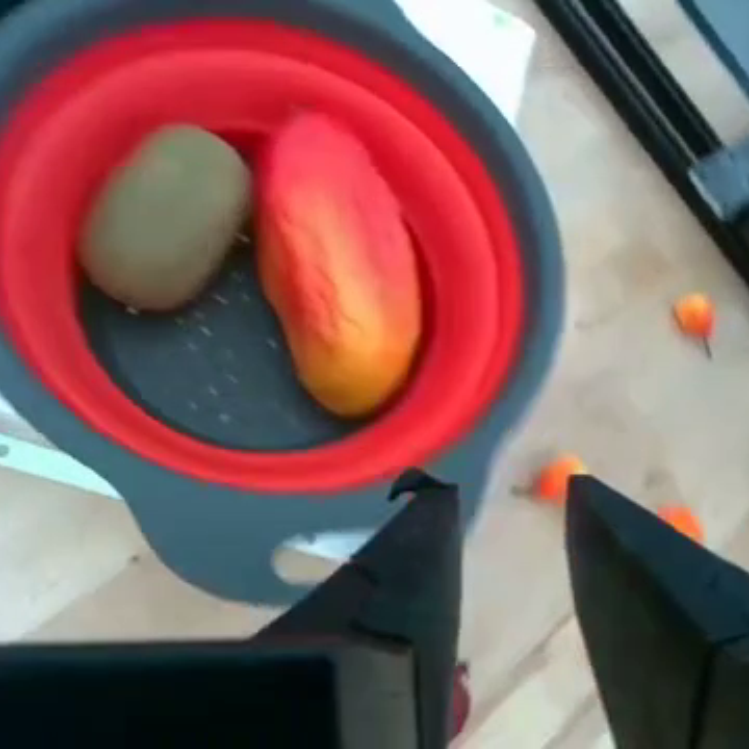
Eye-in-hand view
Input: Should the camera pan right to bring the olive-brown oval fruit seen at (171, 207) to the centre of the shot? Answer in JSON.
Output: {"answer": "no"}
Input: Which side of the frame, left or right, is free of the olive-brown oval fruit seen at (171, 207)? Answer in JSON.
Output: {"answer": "right"}
